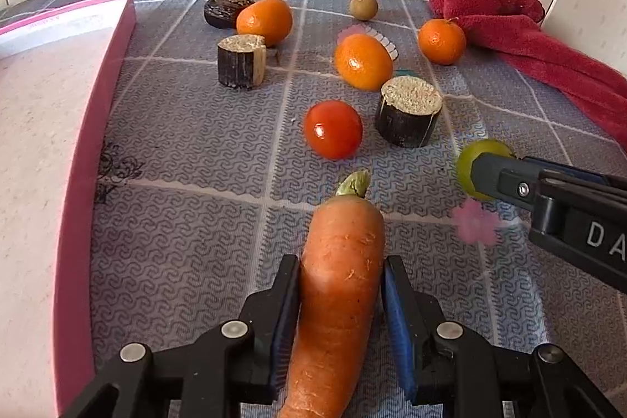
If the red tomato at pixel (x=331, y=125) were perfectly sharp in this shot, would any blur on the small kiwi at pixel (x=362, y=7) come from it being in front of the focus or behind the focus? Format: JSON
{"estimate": "behind the focus"}

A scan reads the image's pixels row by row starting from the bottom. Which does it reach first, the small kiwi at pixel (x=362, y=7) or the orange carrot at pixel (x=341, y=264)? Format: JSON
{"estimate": "the orange carrot"}

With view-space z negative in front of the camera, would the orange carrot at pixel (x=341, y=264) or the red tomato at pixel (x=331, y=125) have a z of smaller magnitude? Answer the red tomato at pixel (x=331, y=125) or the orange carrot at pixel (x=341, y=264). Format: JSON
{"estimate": "the orange carrot"}

